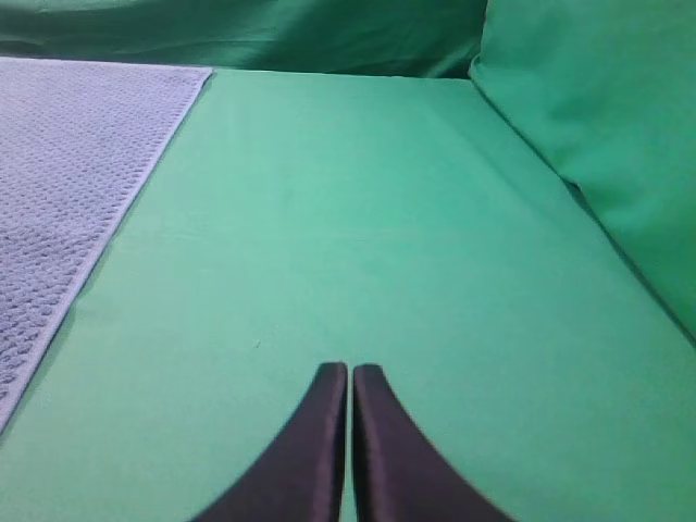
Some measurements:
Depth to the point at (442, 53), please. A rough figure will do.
Somewhere near 28in.
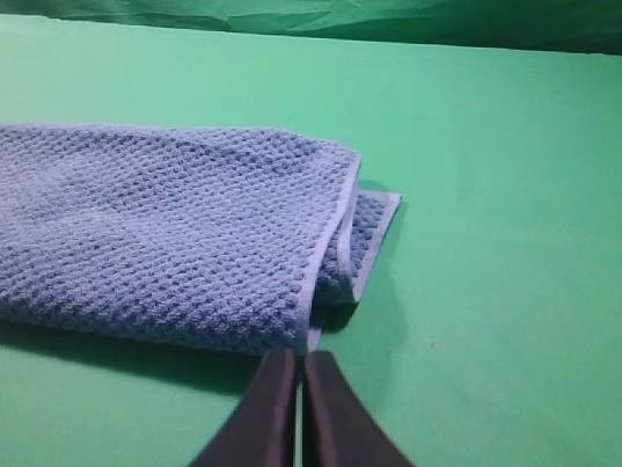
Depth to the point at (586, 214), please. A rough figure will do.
Somewhere near 17in.
